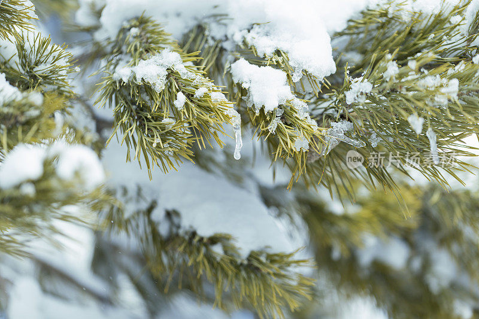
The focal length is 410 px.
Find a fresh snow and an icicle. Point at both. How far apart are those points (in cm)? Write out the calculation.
Fresh snow: at (262, 85), depth ≈ 40.1 cm
Icicle: at (236, 131), depth ≈ 40.7 cm
Gap in the image plane ≈ 5.1 cm
Depth gap = 40.7 - 40.1 = 0.6 cm
Distance = √(gap in the image plane² + depth gap²) = √(5.1² + 0.6²) = 5.1 cm
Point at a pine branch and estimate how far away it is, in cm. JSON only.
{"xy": [160, 97], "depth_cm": 39.2}
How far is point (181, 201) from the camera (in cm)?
59.0
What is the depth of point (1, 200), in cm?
37.3
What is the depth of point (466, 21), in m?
0.426
